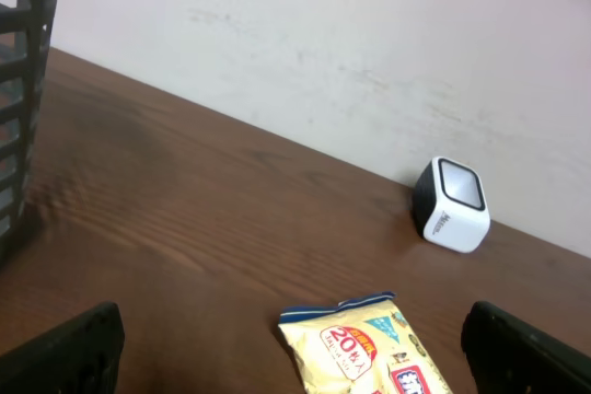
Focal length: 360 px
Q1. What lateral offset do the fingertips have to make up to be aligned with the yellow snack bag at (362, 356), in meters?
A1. Just about 0.055 meters right.

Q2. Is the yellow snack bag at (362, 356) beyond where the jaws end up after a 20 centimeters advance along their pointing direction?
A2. no

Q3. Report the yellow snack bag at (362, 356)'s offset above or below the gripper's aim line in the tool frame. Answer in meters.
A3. Go 0.143 meters down.

